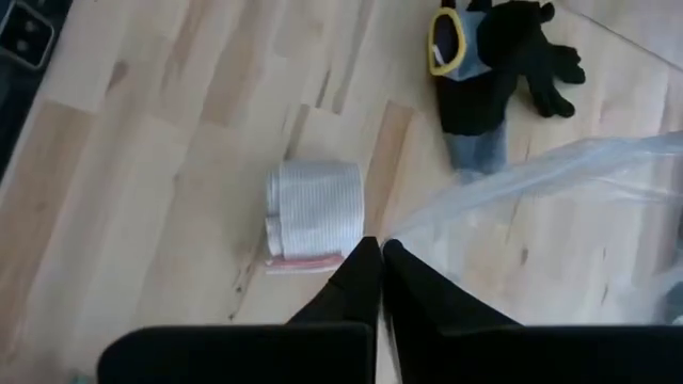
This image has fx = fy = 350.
(1) Tell me the distance from the camera to the spot at (x=229, y=42). Measure in inches. Tell me briefly.
Solution: Approximately 13.7 inches.
(2) Is the bandage @ (x=315, y=205) nearer than 20 inches to the camera or not? True or false?
Solution: True.
(3) From this vantage point, how far off is the black-and-grey glove @ (x=491, y=64)? Measure in inches. Tell me briefly.
Solution: Maybe 13.4 inches.
